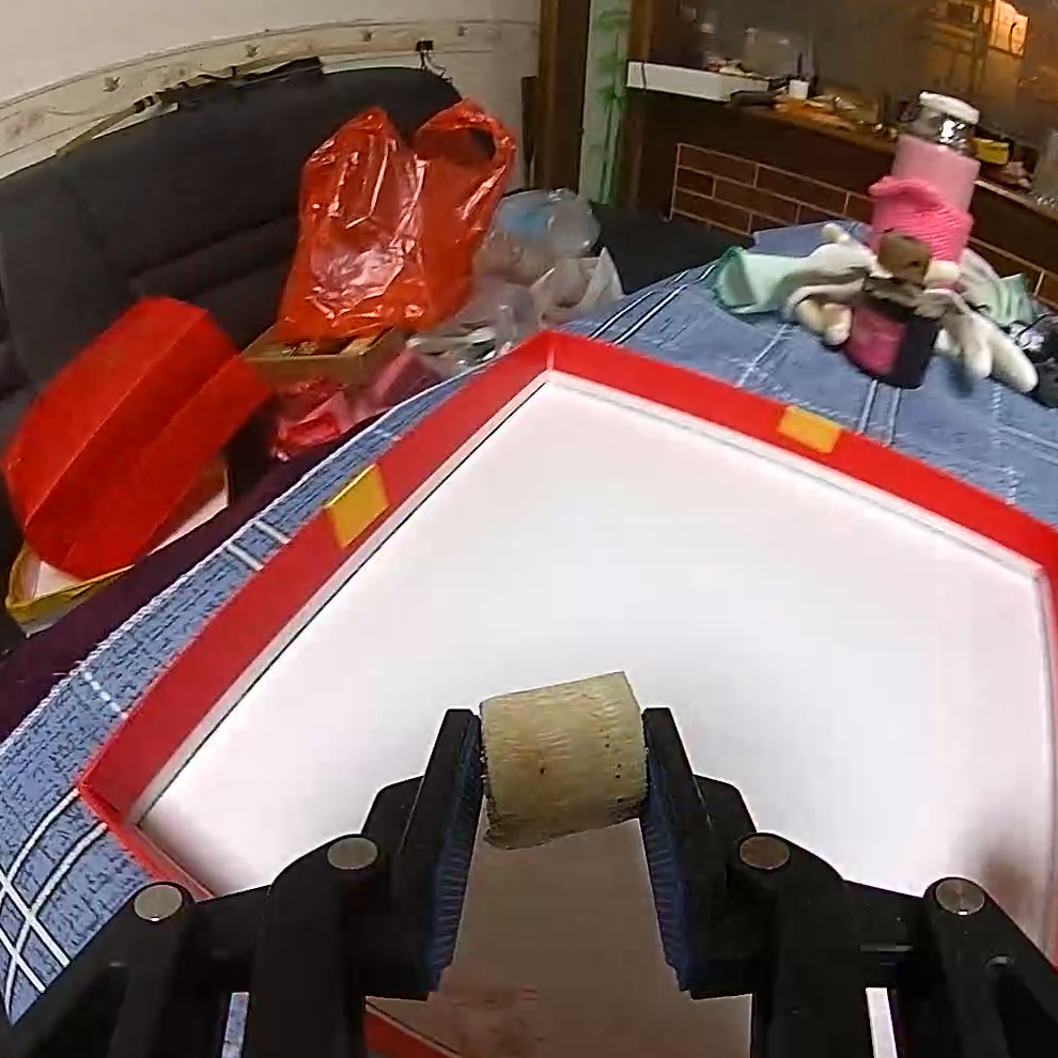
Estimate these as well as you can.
the pale cylindrical fruit chunk, width
Use centimetres. Return JSON.
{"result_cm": 2.6}
From this vantage point, how far off is the pale cylindrical fruit chunk in centimetres? Return JSON.
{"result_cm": 10.1}
Camera-to-red-rimmed white cardboard tray range in centimetres? Return JSON.
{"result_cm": 26.0}
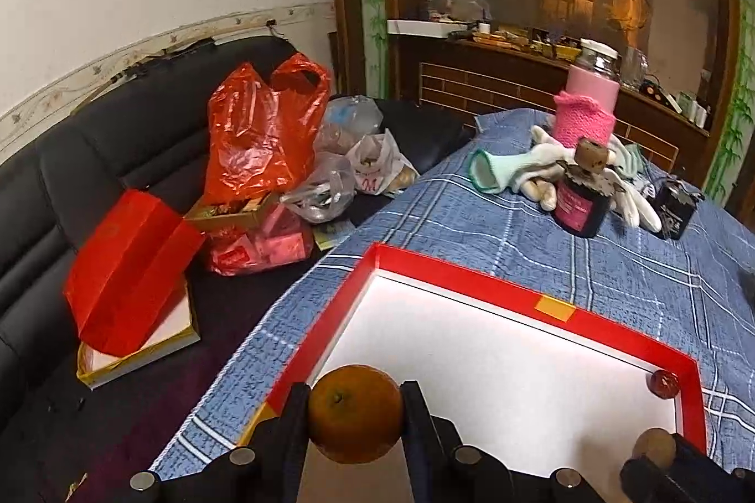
the round orange citrus fruit, width
Use centimetres. Return JSON.
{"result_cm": 3.0}
From this vantage point, how far off is the round orange citrus fruit in centimetres? Return JSON.
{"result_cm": 9.7}
